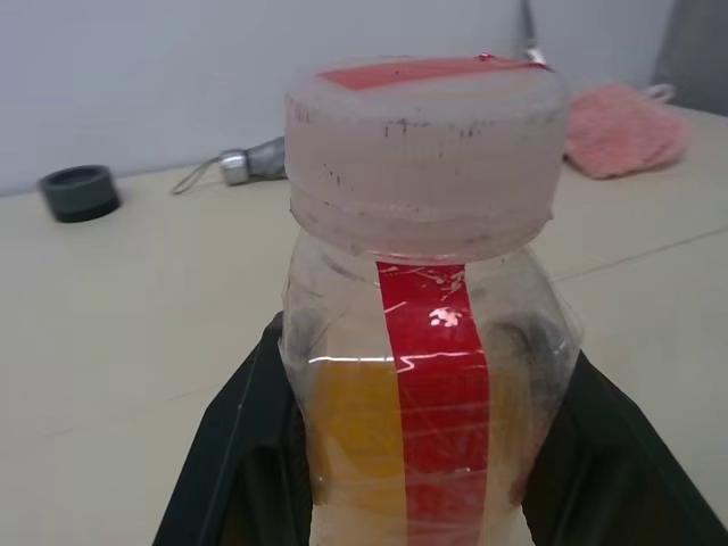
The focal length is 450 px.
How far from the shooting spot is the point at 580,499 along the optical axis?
0.06 metres

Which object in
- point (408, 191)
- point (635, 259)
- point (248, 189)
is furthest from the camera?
point (248, 189)

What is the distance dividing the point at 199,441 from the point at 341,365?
0.072 ft

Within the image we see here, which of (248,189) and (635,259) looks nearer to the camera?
(635,259)

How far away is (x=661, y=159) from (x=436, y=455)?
51.8 cm

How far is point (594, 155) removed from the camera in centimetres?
46.2

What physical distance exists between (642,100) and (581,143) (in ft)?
0.28

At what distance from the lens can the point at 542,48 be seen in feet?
2.19

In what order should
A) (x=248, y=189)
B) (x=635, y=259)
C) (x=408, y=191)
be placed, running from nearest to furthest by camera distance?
(x=408, y=191), (x=635, y=259), (x=248, y=189)

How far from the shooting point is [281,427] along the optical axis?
6.1 centimetres

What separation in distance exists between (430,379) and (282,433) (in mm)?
21

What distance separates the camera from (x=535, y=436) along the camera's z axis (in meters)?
0.06

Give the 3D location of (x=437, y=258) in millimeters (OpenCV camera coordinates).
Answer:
(10, -2, 61)

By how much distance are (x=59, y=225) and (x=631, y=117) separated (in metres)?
0.59

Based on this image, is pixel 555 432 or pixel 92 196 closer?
pixel 555 432

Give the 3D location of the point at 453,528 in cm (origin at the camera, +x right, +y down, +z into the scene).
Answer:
(1.3, 3.9, 6.8)

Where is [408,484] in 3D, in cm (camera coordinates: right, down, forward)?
(0.6, 3.0, 6.4)

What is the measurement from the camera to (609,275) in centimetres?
31.7

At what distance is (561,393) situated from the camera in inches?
2.52

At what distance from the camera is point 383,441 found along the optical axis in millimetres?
61

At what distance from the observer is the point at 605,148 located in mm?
461

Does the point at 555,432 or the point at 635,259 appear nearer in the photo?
the point at 555,432

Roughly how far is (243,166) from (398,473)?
1.527 feet
